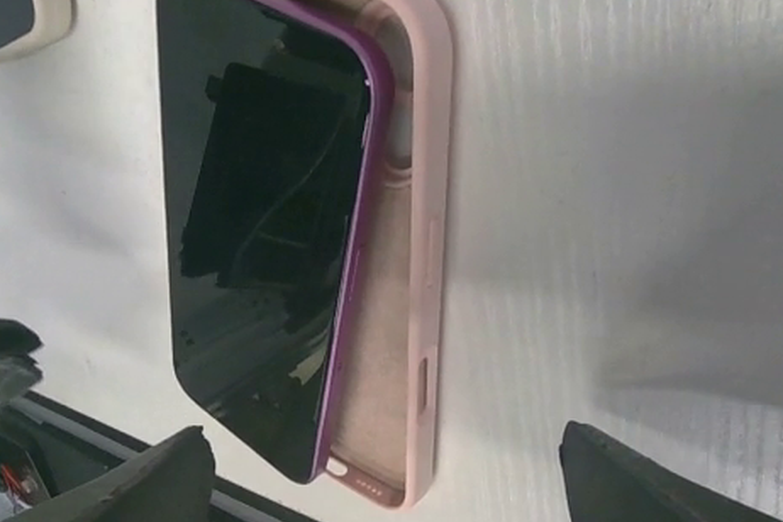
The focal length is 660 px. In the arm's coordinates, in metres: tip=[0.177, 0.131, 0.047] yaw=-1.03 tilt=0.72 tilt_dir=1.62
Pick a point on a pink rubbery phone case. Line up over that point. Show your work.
Pink rubbery phone case: at (385, 434)
Spot straight below the gripper: (474, 366)
Offset right in the image: about -0.030 m
Offset up in the image: about -0.039 m
Image right, in the arm's axes = (cos(yaw), sin(yaw)) = (cos(-1.03), sin(-1.03)) = (0.515, -0.857)
Image up, in the arm's axes = (-sin(yaw), cos(yaw)) = (0.857, 0.515)
Move = offset right * image right + offset up * image up = -0.030 * (0.515, -0.857) + (-0.039) * (0.857, 0.515) = (-0.049, 0.006) m
New position = tip + move = (0.177, 0.131) + (-0.049, 0.006) = (0.128, 0.137) m
Distance to move = sqrt((-0.049)^2 + 0.006^2) = 0.049 m
Lined up before moving (within 0.02 m)? 0.049 >= 0.02, so no
